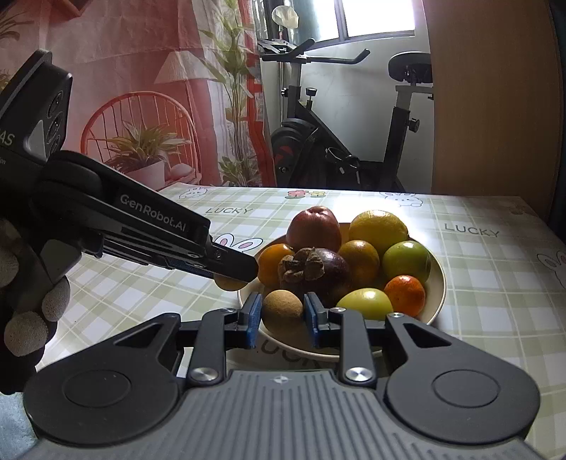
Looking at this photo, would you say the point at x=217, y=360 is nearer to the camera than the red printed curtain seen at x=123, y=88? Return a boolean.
True
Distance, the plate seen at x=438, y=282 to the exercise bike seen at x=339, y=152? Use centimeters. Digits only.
82.9
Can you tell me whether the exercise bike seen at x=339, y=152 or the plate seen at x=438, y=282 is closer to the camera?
plate
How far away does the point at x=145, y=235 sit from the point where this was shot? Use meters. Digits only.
0.101
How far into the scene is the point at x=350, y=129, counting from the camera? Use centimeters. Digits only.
133.8
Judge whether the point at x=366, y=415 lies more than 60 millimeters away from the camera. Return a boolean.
False
